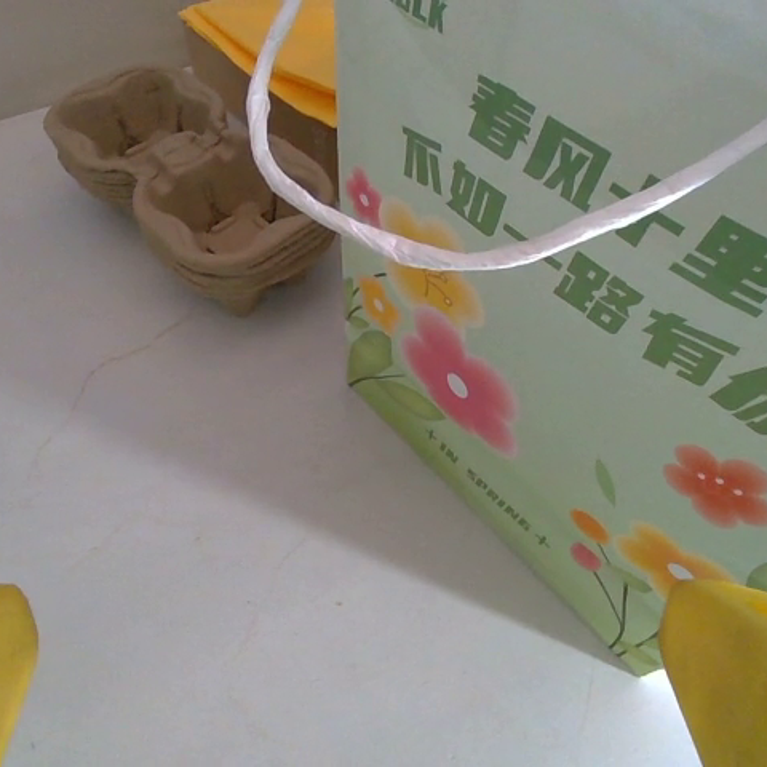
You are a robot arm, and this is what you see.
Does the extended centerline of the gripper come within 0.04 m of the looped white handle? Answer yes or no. no
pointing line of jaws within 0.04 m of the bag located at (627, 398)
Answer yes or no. no
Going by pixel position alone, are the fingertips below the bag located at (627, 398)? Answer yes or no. yes
